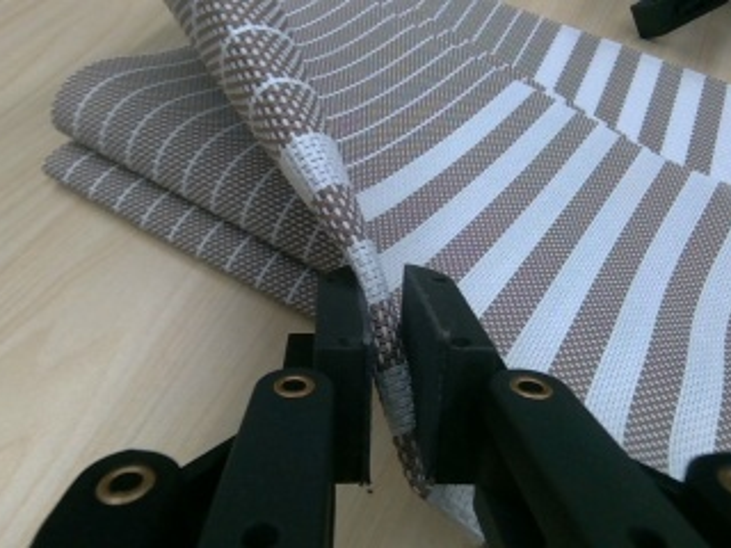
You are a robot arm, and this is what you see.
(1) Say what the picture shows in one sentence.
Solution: A black robotic gripper holds a fold of brownish-grey and white striped woven material over a light wood-look surface.
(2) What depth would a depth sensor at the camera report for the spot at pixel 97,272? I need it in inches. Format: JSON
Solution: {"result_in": 7.0}
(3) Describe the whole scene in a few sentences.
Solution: A black gripper with brass-coloured ring fittings is pinching a fold of woven, striped material. The material is brownish grey and white, with thin stripes in one part and broad stripes in another. It rests on a light surface with a wood-grain look.
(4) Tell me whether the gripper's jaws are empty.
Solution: No, there is something held between them.
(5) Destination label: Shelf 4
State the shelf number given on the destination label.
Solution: Shelf 4
